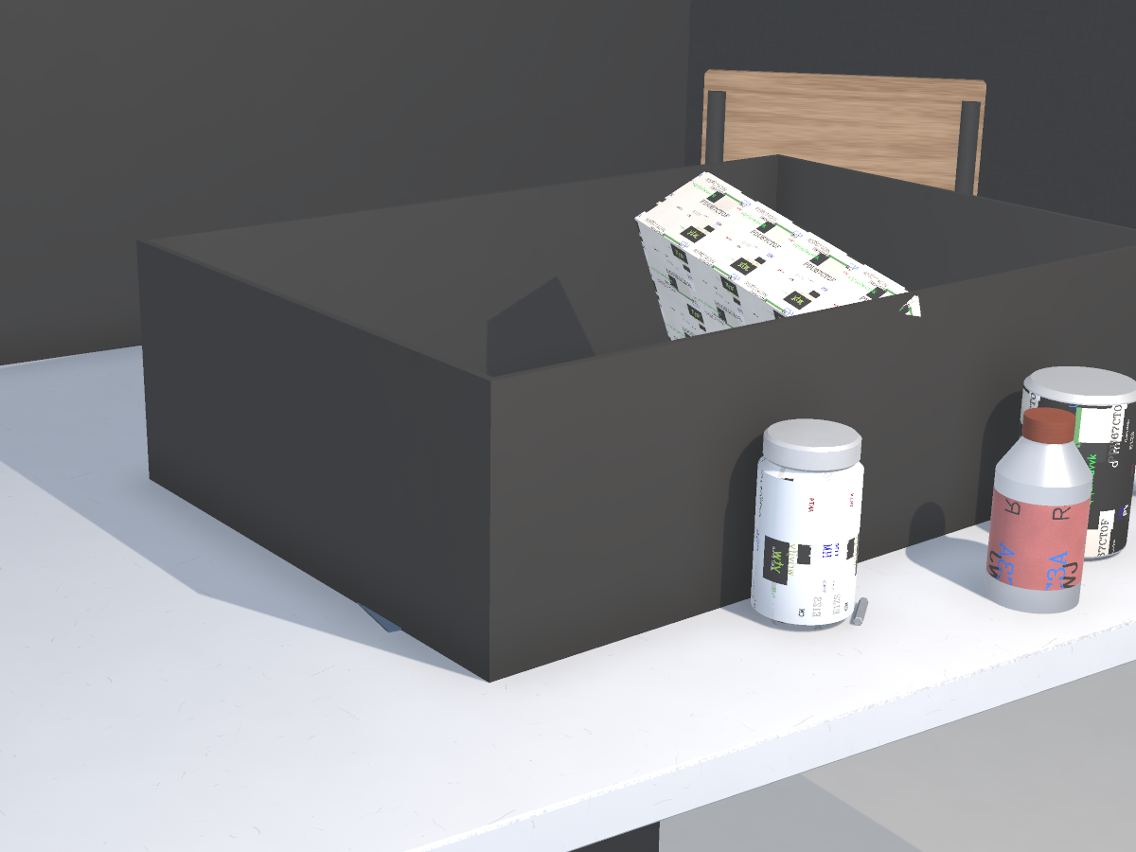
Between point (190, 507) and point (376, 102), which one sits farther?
point (376, 102)

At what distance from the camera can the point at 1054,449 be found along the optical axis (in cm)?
110.0

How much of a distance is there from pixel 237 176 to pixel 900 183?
0.570m

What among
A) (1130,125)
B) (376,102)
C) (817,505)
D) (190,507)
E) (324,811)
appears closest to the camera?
(324,811)

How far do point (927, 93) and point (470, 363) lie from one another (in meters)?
1.559

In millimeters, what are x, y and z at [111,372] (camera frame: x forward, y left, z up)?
(1556, 377, 44)

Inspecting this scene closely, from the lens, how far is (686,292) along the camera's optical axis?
1.283m

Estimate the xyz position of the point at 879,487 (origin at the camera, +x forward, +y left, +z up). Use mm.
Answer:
(1184, -196, -38)

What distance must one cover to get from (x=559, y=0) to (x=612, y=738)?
0.992 m

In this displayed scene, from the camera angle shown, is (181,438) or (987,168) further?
(987,168)

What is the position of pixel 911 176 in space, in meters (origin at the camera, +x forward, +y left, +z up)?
(2.862, -0.521, 0.378)

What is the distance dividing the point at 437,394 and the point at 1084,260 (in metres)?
0.493

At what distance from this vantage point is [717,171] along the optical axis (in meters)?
1.571

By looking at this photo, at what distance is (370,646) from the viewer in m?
1.060

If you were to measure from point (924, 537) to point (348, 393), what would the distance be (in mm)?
397

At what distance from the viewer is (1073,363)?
128.0 cm

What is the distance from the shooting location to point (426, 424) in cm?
102.0

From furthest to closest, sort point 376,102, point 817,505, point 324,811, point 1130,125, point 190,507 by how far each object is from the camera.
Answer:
point 1130,125 → point 376,102 → point 190,507 → point 817,505 → point 324,811

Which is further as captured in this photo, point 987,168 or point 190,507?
point 987,168

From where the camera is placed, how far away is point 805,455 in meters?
1.054

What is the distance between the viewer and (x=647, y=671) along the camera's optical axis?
3.394 ft

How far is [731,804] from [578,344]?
1.099 meters

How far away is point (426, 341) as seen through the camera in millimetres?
1427
